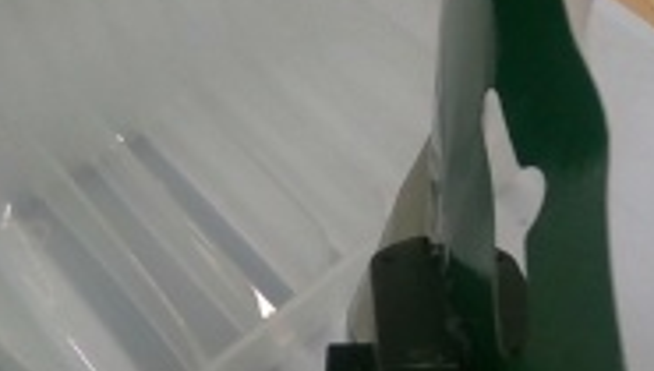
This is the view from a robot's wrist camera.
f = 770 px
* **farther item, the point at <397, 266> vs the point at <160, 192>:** The point at <160, 192>
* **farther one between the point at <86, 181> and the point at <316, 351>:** The point at <86, 181>
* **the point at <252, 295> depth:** 29 cm
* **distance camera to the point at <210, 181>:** 32 cm
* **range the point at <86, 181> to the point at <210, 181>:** 5 cm
